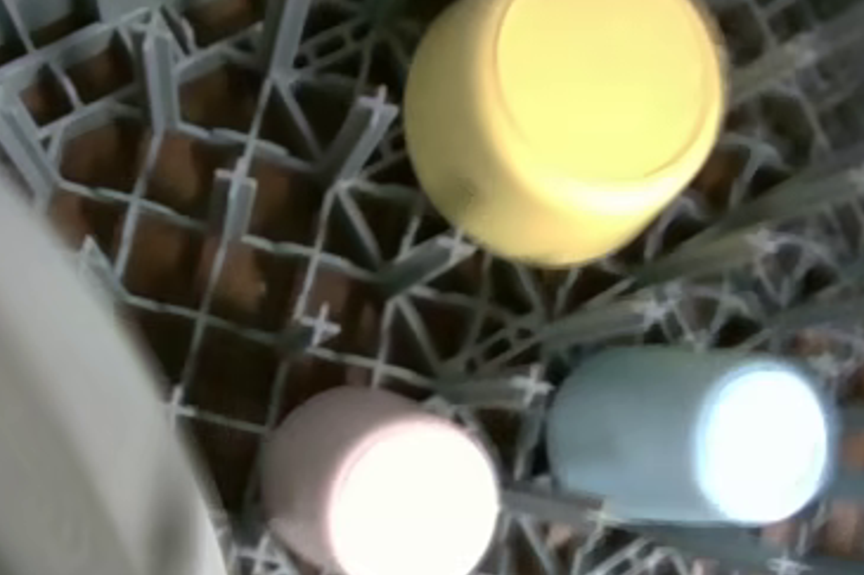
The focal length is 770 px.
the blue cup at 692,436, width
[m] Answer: 0.062 metres or so.
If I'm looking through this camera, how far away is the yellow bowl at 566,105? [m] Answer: I'd say 0.268 metres.
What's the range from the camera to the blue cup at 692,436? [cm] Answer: Estimated at 25.6 centimetres.
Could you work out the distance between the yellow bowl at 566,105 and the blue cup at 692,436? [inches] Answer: About 4.8 inches apart.
